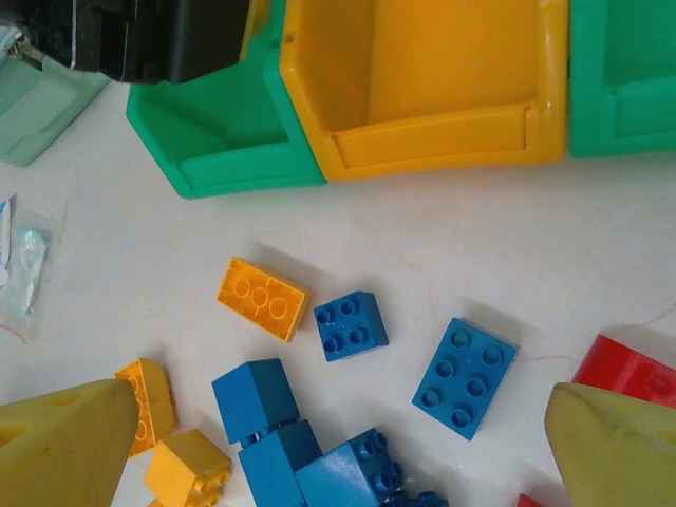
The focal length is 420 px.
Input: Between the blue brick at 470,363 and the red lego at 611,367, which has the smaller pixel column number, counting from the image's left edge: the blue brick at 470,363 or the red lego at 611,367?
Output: The blue brick.
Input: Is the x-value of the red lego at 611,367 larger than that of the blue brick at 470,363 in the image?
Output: Yes.
